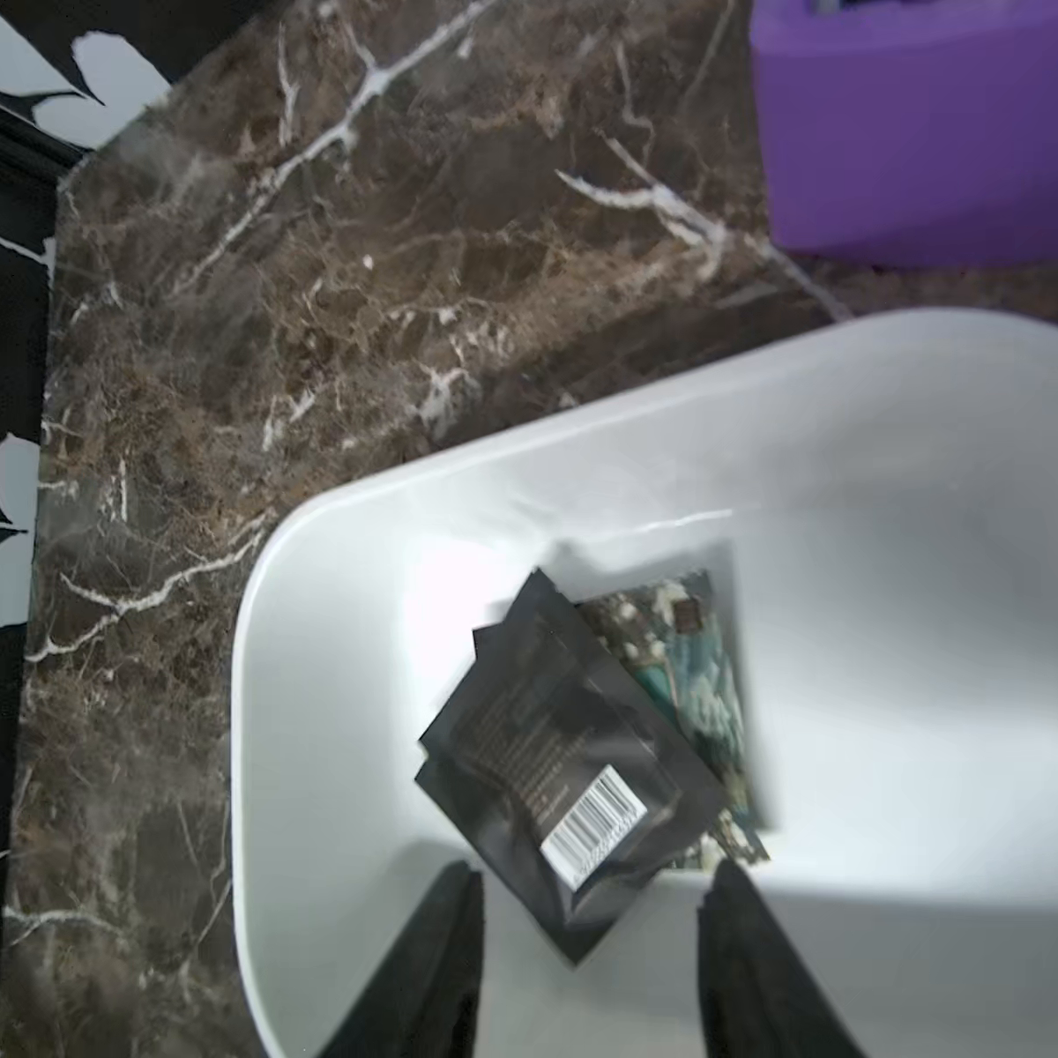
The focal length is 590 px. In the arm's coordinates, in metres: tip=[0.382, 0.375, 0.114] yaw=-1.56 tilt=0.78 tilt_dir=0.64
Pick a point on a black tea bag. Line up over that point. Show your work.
Black tea bag: at (569, 761)
Spot straight below the gripper: (733, 778)
Gap right in the picture ≈ -0.048 m
Gap up in the picture ≈ 0.000 m
Picture right, in the arm's axes = (cos(yaw), sin(yaw)) = (cos(-1.56), sin(-1.56)) = (0.011, -1.000)
Picture up, in the arm's axes = (-sin(yaw), cos(yaw)) = (1.000, 0.011)
Move = gap right · picture right + gap up · picture up = -0.048 · (0.011, -1.000) + 0.000 · (1.000, 0.011) = (-0.001, 0.048) m
Target = tip + move = (0.382, 0.375) + (-0.001, 0.048) = (0.381, 0.423) m
Length of the move = √((-0.001)² + 0.048²) = 0.048 m
Lined up before the move (within 0.02 m)? 0.048 ≥ 0.02, so no
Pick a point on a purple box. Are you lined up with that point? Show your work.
Purple box: at (981, 137)
Spot straight below the gripper: (733, 778)
Gap right in the picture ≈ 0.065 m
Gap up in the picture ≈ 0.132 m
Picture right, in the arm's axes = (cos(yaw), sin(yaw)) = (cos(-1.56), sin(-1.56)) = (0.011, -1.000)
Picture up, in the arm's axes = (-sin(yaw), cos(yaw)) = (1.000, 0.011)
Move = gap right · picture right + gap up · picture up = 0.065 · (0.011, -1.000) + 0.132 · (1.000, 0.011) = (0.133, -0.064) m
Target = tip + move = (0.382, 0.375) + (0.133, -0.064) = (0.515, 0.311) m
Length of the move = √(0.133² + (-0.064)²) = 0.148 m
Lined up (within 0.02 m)? 0.148 ≥ 0.02, so no
